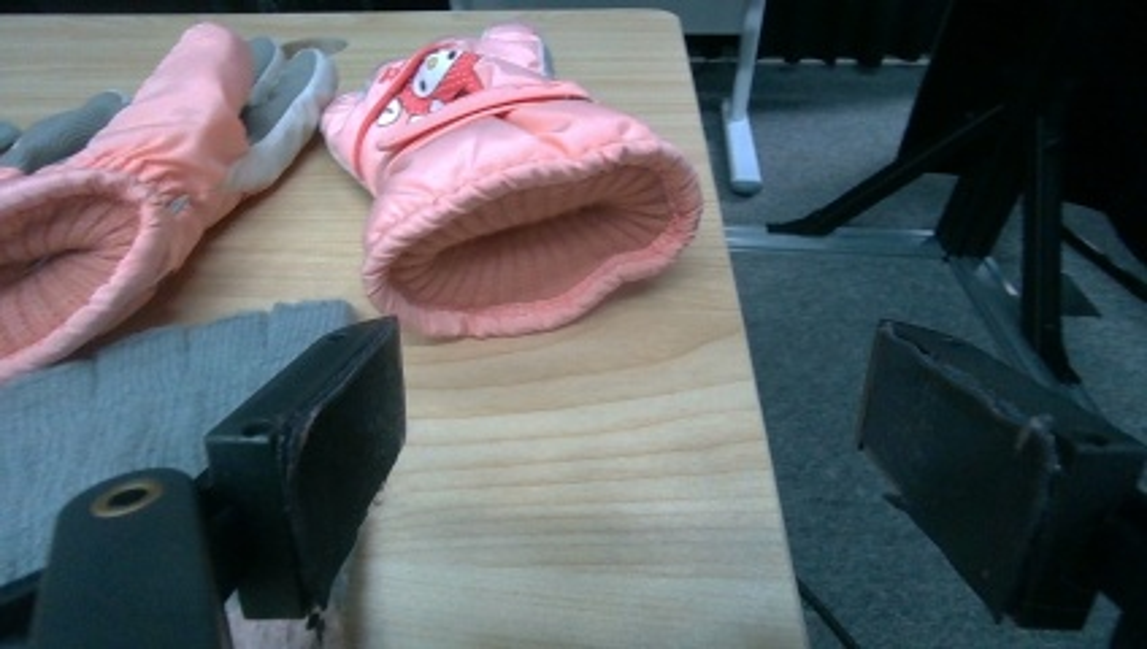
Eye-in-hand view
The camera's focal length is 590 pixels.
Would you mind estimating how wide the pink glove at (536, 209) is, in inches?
Roughly 3.1 in
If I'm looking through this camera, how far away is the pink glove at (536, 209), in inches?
Roughly 6.2 in
